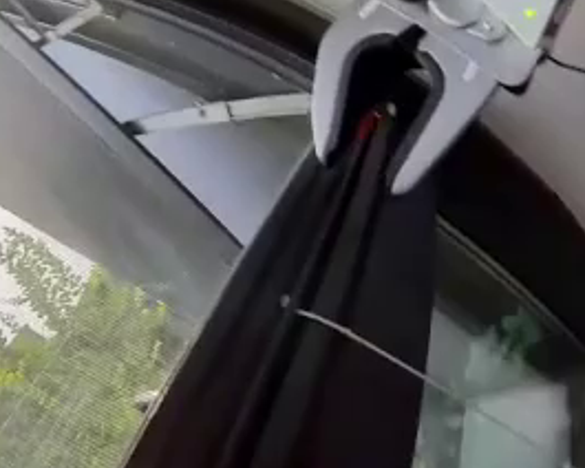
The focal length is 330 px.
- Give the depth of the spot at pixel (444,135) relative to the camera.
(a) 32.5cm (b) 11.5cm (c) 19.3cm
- (c)
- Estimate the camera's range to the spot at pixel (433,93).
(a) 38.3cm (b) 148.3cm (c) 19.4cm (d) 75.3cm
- (c)
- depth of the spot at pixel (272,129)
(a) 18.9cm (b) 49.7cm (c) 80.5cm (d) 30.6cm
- (b)
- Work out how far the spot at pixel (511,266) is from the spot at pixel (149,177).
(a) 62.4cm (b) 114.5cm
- (a)
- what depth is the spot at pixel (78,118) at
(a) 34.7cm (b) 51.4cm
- (b)
